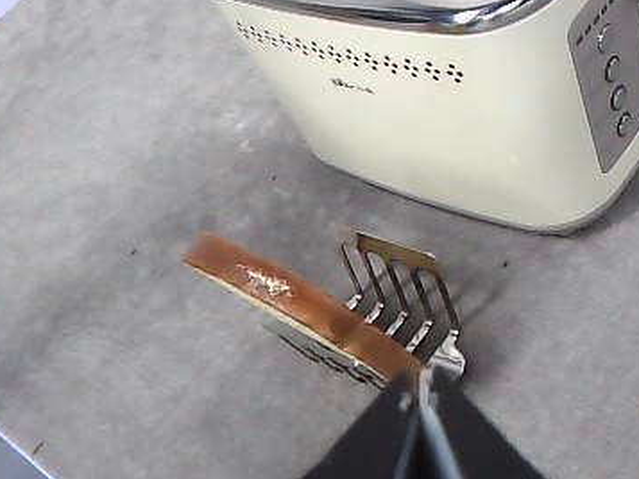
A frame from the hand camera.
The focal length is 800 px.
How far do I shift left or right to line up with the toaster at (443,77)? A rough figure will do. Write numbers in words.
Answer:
Right one centimetre.
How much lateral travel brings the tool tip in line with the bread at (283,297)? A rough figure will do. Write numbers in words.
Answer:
Left six centimetres.
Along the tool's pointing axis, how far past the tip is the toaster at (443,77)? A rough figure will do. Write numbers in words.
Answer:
Thirty centimetres.
